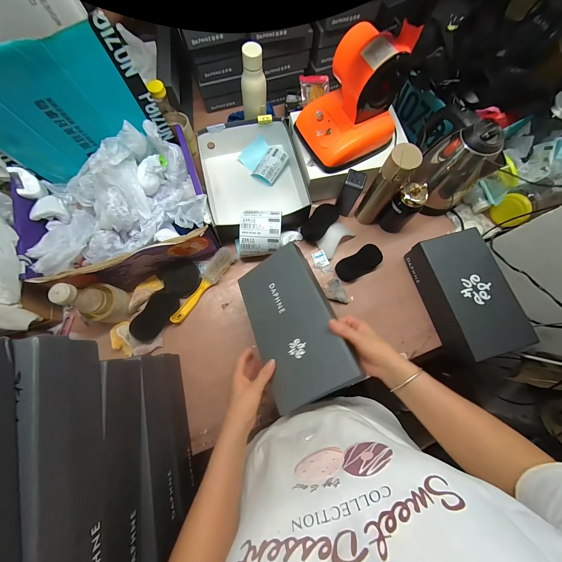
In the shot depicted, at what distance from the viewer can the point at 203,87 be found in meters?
0.736

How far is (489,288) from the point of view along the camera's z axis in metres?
0.565

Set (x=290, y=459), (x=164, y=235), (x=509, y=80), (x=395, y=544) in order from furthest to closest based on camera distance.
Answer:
(x=509, y=80) → (x=164, y=235) → (x=290, y=459) → (x=395, y=544)

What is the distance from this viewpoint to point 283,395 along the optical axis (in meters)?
0.420

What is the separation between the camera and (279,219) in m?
0.602

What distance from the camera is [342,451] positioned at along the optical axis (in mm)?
285

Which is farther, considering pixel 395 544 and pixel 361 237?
pixel 361 237

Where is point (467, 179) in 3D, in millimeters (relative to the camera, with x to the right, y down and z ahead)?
(465, -254, 602)

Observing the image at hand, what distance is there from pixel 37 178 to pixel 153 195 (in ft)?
0.910

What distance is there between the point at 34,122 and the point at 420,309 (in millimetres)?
984

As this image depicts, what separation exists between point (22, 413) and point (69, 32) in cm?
57.1

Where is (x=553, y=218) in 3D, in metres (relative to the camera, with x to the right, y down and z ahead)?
(0.575, -0.131, 0.509)

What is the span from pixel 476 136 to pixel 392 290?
0.387 metres

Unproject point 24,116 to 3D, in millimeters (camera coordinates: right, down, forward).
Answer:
(-518, -332, 487)

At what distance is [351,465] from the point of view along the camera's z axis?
25.5 centimetres

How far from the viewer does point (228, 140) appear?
730mm

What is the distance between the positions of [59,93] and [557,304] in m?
1.109

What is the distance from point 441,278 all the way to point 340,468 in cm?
49.7

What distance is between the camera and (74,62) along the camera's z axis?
431 millimetres

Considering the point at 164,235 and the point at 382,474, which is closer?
the point at 382,474

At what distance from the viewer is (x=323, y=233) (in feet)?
2.237

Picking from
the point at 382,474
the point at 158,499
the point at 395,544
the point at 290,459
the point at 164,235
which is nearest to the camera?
the point at 395,544

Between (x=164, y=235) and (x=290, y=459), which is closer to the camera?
(x=290, y=459)
